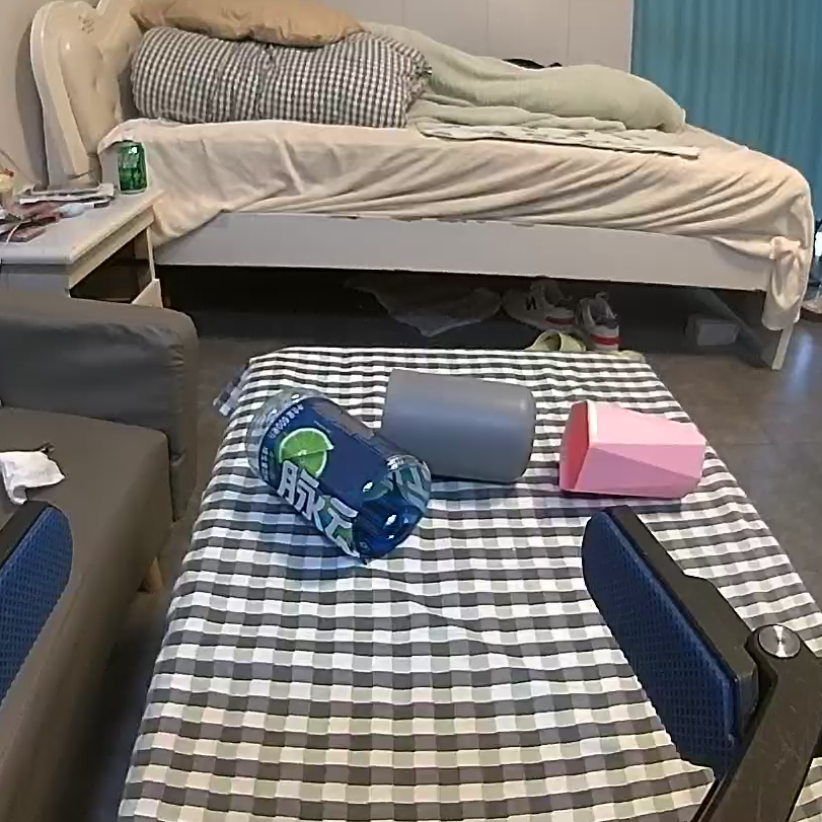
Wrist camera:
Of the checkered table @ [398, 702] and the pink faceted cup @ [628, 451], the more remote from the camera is the pink faceted cup.
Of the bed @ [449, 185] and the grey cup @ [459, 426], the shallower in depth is the grey cup.
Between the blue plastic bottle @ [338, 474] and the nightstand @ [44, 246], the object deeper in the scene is the nightstand.
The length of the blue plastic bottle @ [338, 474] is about 4.8 inches.
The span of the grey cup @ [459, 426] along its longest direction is 4.1 inches.
